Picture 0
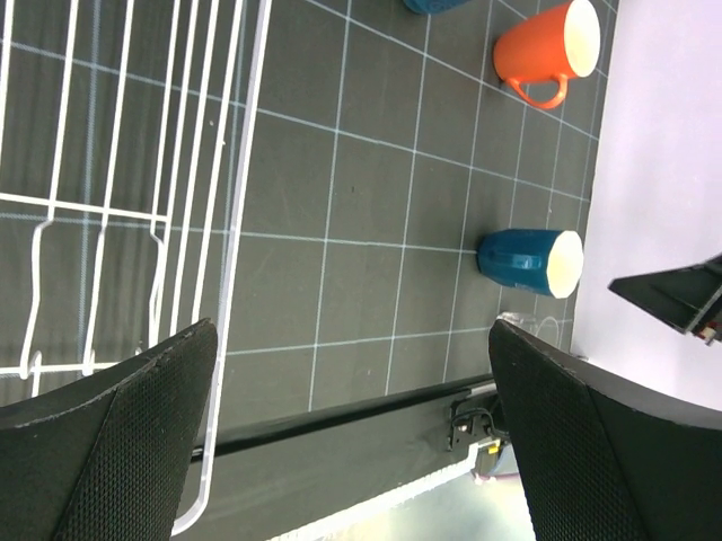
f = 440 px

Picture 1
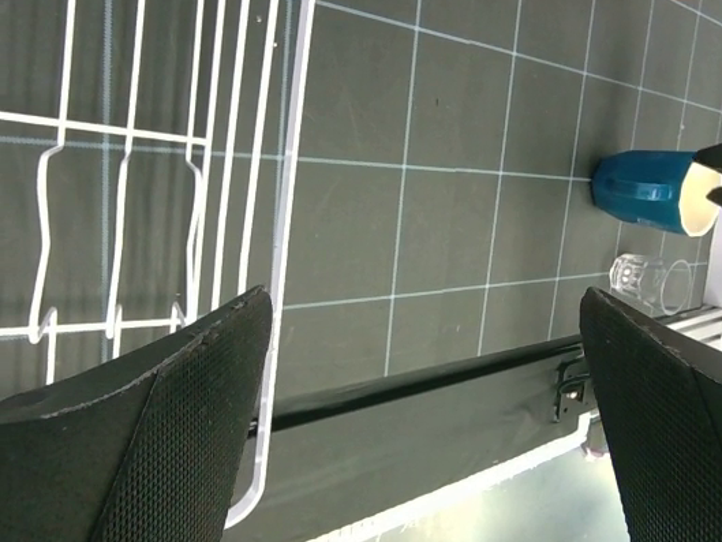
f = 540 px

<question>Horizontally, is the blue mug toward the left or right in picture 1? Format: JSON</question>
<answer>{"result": "right"}</answer>
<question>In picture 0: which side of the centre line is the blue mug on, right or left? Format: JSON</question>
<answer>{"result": "right"}</answer>
